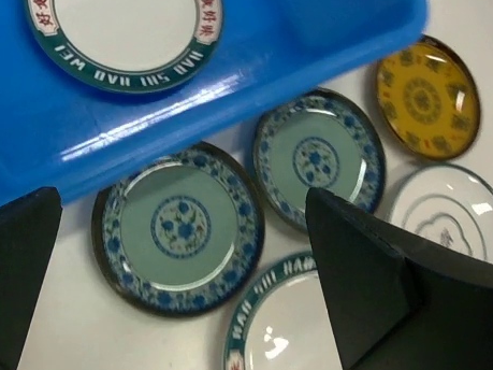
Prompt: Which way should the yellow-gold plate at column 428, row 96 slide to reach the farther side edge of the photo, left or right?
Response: left

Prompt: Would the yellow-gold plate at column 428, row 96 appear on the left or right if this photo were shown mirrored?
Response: left

